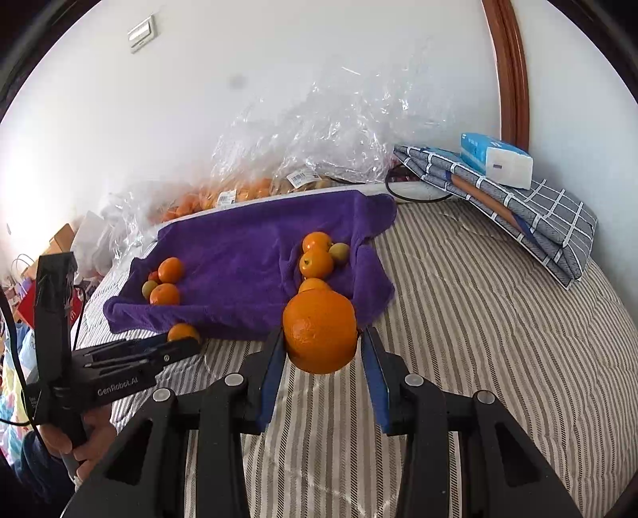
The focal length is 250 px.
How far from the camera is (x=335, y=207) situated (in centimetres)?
32.9

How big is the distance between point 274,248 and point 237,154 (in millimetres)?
287

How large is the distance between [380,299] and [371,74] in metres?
0.42

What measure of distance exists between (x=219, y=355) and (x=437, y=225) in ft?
0.98

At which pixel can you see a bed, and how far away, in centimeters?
(498, 318), 17.6 centimeters

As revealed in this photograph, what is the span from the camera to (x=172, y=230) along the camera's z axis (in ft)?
1.22

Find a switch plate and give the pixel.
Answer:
(140, 32)

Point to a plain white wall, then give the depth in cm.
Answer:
(278, 80), 37.3 cm

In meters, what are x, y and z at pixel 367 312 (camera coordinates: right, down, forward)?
(0.034, 0.033, 0.189)

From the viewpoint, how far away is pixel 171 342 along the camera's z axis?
180 mm

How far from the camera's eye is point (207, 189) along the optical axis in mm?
477

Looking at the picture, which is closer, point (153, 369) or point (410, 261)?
point (153, 369)

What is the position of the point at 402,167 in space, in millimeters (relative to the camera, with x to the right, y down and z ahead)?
(127, -168, 361)

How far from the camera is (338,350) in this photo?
0.351 ft

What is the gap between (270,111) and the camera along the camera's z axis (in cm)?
40.9

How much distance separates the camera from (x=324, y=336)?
0.351 ft

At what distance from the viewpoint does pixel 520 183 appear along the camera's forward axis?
0.27m

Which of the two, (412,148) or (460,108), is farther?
(460,108)

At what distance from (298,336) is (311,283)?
10.7cm

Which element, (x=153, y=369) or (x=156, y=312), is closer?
(x=153, y=369)
